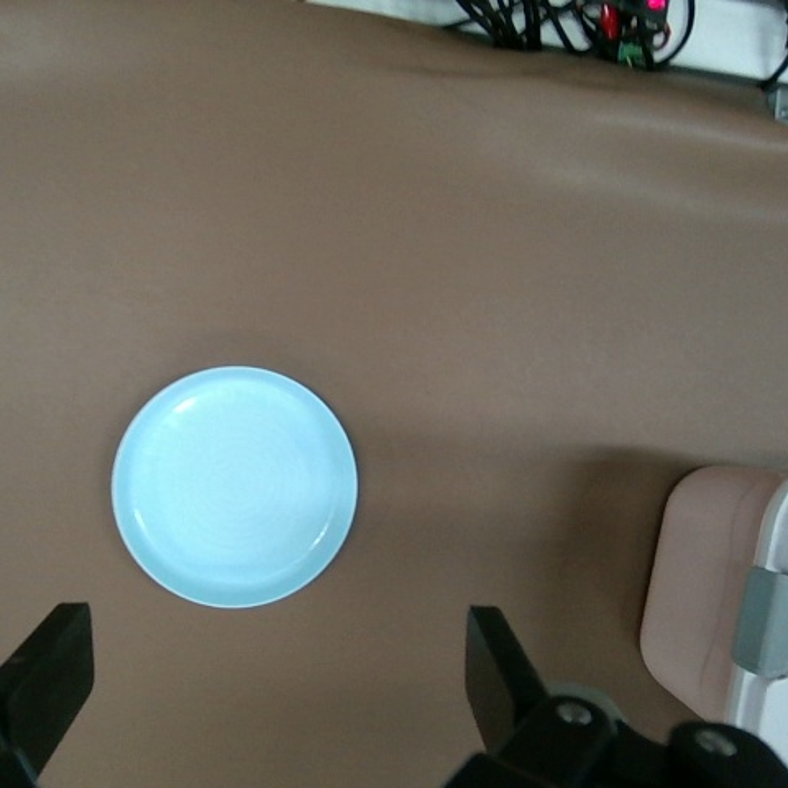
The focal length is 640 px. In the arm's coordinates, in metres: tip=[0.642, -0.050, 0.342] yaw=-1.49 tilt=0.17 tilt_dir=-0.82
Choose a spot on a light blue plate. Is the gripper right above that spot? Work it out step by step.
Light blue plate: at (235, 468)
Where the gripper would land: (249, 489)
Error right in the picture ≈ -0.011 m
Error up in the picture ≈ 0.016 m
Picture right, in the arm's axes = (cos(yaw), sin(yaw)) = (cos(-1.49), sin(-1.49)) = (0.081, -0.997)
Picture up, in the arm's axes = (-sin(yaw), cos(yaw)) = (0.997, 0.081)
Move = error right · picture right + error up · picture up = -0.011 · (0.081, -0.997) + 0.016 · (0.997, 0.081) = (0.015, 0.012) m
New position = tip + move = (0.642, -0.050) + (0.015, 0.012) = (0.657, -0.038) m
Length of the move = √(0.015² + 0.012²) = 0.019 m
Lined up (within 0.02 m)? 0.019 < 0.02, so yes
